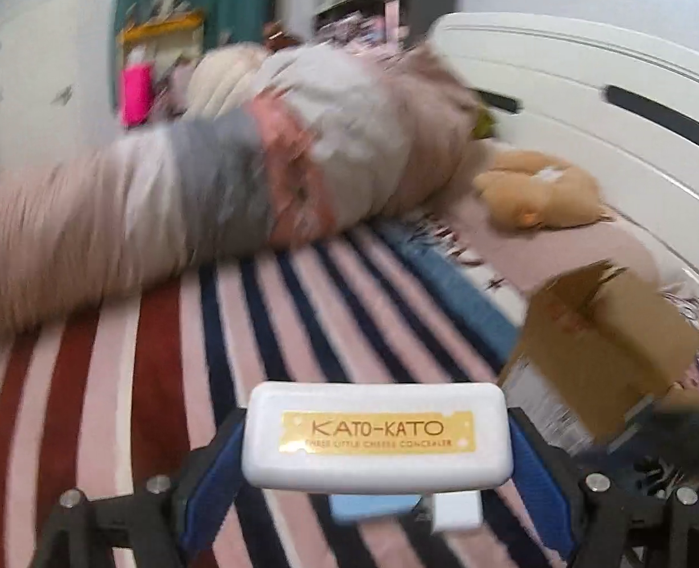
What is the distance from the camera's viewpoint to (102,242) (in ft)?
1.384

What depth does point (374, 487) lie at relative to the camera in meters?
0.087

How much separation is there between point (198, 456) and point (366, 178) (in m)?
0.564

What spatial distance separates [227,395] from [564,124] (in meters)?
1.031

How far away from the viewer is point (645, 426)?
5.36 inches

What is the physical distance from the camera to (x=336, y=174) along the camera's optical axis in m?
0.568

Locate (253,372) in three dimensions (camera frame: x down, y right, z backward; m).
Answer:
(0.106, -0.119, -0.408)

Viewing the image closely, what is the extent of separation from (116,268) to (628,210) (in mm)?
1071

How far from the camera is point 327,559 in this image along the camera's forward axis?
0.231 m

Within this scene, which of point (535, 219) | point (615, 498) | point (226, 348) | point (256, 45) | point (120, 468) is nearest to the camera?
point (615, 498)

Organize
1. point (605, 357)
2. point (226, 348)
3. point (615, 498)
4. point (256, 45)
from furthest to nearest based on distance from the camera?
point (256, 45) > point (226, 348) > point (605, 357) > point (615, 498)

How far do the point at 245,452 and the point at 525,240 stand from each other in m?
0.606

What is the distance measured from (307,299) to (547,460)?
1.550ft

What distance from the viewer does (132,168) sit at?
1.469ft

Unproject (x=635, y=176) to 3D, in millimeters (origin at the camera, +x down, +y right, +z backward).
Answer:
(-285, 684, -610)

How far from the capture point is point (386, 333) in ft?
1.549

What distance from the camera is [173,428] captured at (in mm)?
331

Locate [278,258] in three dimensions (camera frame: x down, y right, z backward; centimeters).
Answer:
(-4.7, -12.9, -62.3)

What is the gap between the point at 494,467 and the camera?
8.5cm

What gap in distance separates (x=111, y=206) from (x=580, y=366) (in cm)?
60.6

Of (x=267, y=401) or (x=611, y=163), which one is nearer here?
(x=267, y=401)

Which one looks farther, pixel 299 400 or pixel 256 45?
pixel 256 45

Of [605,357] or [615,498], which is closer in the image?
[615,498]
